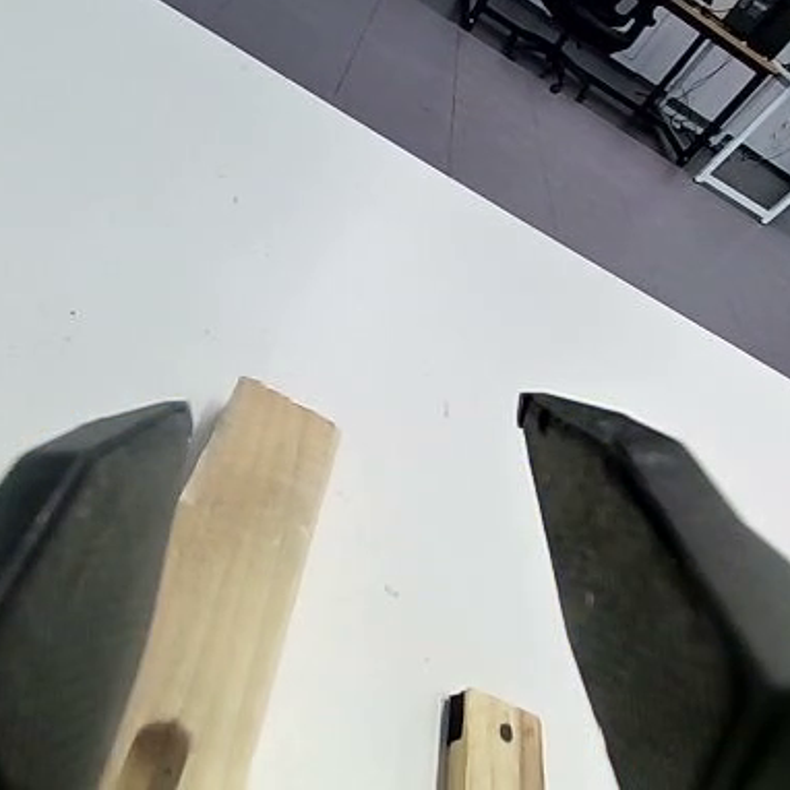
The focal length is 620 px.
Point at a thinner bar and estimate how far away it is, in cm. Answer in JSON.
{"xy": [491, 741], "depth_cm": 15.2}
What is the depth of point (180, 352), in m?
0.206
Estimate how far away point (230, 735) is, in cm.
12.2
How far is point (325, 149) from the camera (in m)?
0.328
